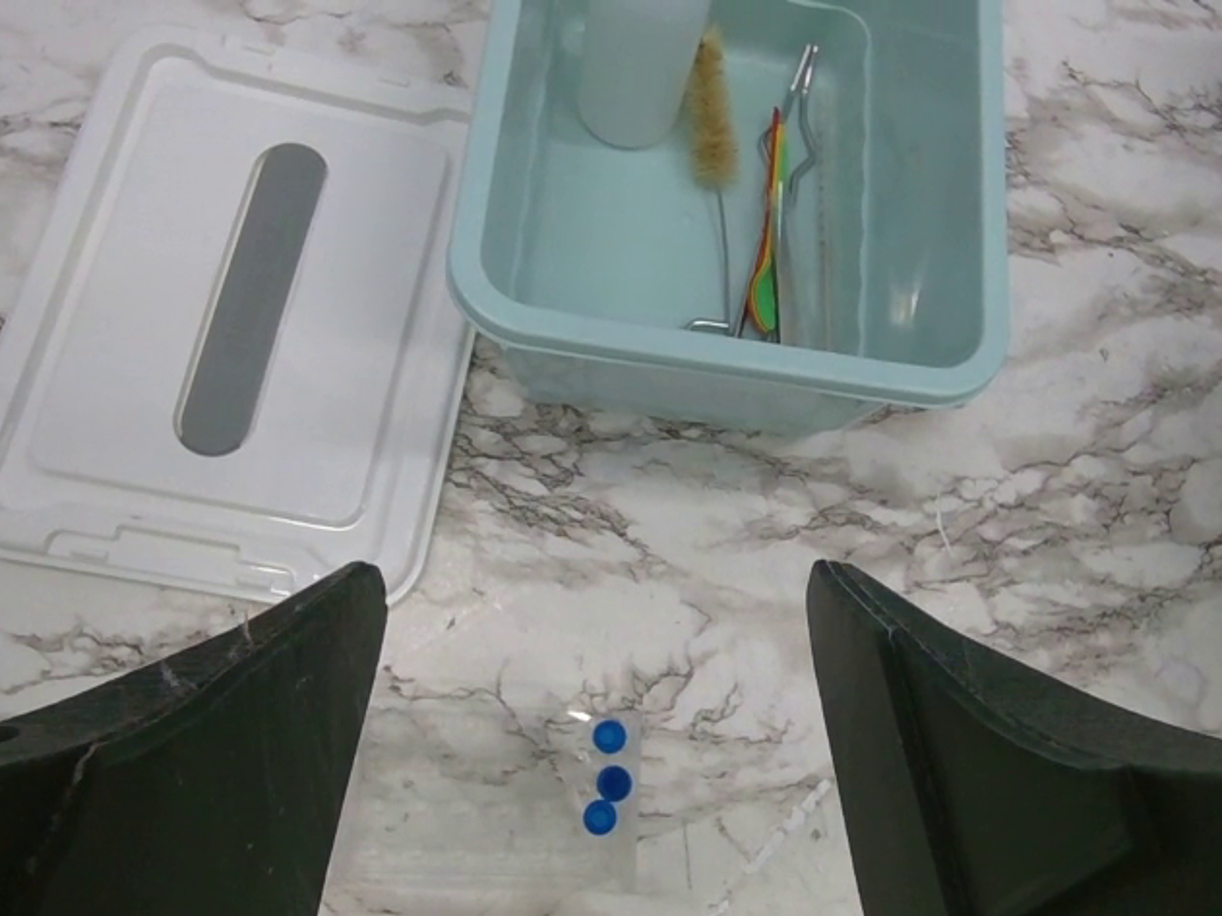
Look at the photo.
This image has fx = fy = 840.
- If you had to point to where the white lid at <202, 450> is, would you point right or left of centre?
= left
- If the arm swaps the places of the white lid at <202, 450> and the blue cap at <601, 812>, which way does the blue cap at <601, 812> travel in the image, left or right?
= left
